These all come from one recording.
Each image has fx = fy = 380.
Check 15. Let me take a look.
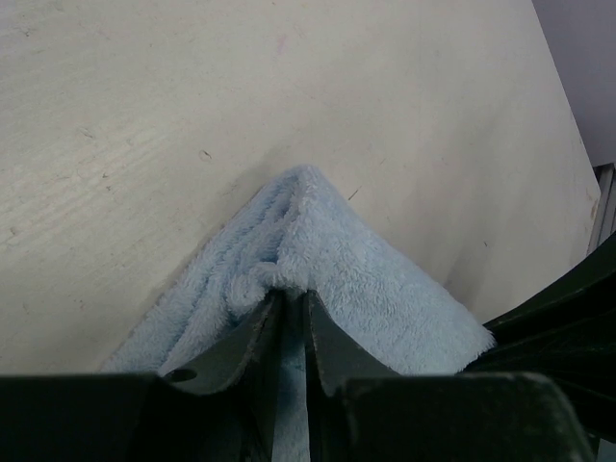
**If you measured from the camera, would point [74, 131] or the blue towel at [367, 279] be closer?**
point [74, 131]

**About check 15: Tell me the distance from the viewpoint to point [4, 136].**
about 11.0 centimetres

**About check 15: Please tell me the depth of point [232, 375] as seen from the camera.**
about 7.1 centimetres

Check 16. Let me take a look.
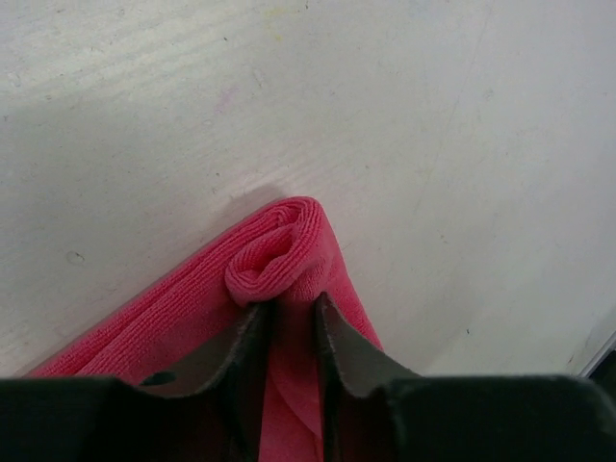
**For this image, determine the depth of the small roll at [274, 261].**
about 13.3 centimetres

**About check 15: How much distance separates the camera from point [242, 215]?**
about 15.3 centimetres

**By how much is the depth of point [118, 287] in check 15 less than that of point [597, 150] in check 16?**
14.9 centimetres

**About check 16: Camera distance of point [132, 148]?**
about 12.4 centimetres

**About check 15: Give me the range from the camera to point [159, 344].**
about 12.7 centimetres

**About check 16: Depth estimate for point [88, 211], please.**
about 12.1 centimetres

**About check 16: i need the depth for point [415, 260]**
about 20.4 centimetres

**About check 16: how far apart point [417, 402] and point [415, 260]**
about 17.8 centimetres

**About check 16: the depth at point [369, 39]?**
about 15.8 centimetres

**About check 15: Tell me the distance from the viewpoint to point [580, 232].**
about 43.6 centimetres

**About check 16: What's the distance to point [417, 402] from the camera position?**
about 3.2 centimetres

